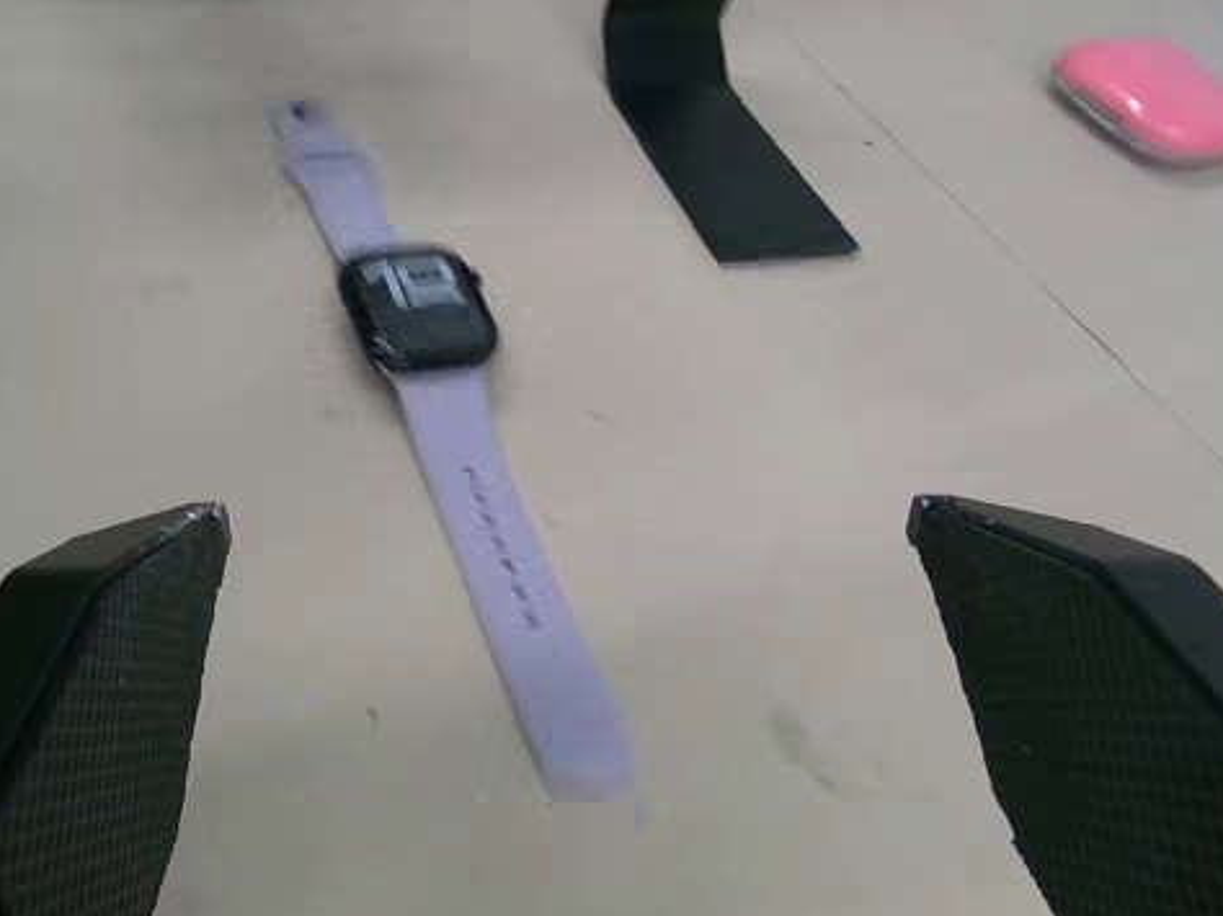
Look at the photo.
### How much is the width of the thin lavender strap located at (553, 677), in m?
~0.021 m

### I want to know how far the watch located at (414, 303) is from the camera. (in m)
~0.274 m

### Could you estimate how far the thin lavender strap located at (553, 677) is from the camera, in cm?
~22.7 cm

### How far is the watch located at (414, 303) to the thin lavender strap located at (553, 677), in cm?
~10.6 cm

